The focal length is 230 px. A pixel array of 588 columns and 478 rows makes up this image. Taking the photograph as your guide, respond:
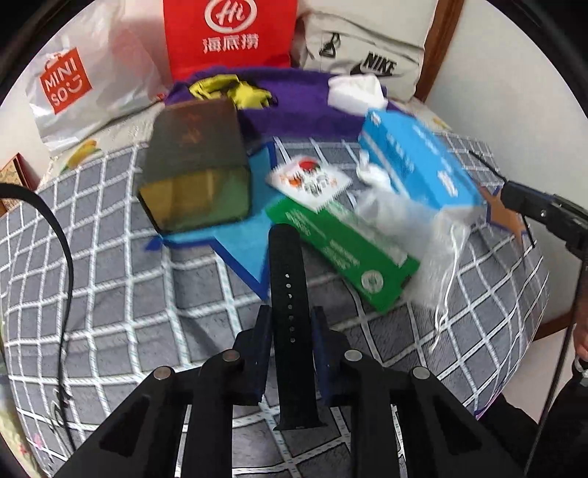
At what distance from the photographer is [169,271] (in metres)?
0.151

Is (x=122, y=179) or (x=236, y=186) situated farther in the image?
(x=122, y=179)

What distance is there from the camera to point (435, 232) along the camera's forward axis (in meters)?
0.159

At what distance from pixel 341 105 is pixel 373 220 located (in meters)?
0.206

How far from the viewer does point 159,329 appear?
12.9 centimetres

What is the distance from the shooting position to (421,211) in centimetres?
16.8

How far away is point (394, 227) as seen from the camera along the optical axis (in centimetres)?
18.4

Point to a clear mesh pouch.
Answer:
[400, 209]

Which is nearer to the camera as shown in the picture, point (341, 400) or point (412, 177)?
point (341, 400)

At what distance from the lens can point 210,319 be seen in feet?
0.464

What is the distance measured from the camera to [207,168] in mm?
127

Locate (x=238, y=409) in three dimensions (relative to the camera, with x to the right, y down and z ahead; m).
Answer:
(-0.032, 0.094, 0.113)

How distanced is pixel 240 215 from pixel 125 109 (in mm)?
317

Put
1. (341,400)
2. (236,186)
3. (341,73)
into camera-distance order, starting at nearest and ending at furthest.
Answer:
(341,400), (236,186), (341,73)

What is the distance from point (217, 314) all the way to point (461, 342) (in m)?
0.213

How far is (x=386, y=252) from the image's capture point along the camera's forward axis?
0.168 m

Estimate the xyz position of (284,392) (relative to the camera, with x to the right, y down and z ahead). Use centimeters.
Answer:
(-0.3, 7.3, 10.5)

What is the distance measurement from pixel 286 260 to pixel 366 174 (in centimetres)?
13.8
